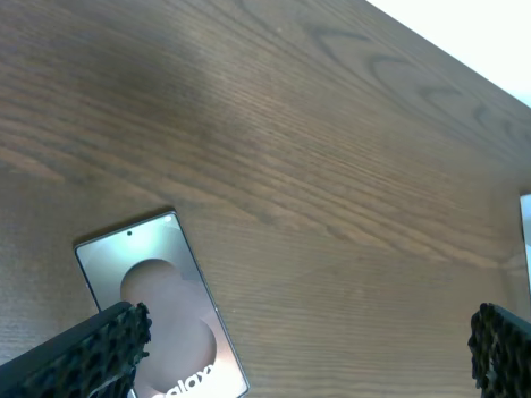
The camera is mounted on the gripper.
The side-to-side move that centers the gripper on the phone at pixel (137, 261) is 13.0 cm left.
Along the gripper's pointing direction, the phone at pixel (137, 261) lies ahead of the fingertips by 15.6 cm.
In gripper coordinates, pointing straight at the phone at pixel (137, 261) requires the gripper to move down.
